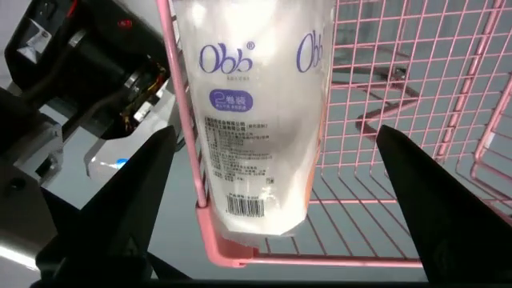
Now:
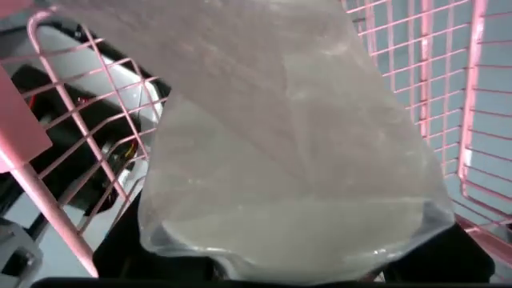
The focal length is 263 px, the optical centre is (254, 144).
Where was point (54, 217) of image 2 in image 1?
[178, 86]
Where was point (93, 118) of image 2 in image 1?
[130, 42]
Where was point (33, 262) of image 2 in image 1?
[54, 168]
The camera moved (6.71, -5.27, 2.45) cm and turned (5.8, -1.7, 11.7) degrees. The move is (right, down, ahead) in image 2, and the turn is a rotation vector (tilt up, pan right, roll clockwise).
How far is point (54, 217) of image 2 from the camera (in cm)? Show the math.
In image 1: (178, 86)
Lens distortion: small
Corrected for the turn = (178, 86) rotated by (-5.8, 1.7, -11.7) degrees = (180, 129)
Disparity in x = 180 - 54 = 126 px
Pixels from centre = 180 - 254 = -74 px
Depth = (focal length × move right - pixels from centre × move ahead) / disparity = (263 × 6.71 - (-74) × 2.45) / 126 = (1764.73 - (-181.3)) / 126 = 1946.03 / 126 = 15.4 cm
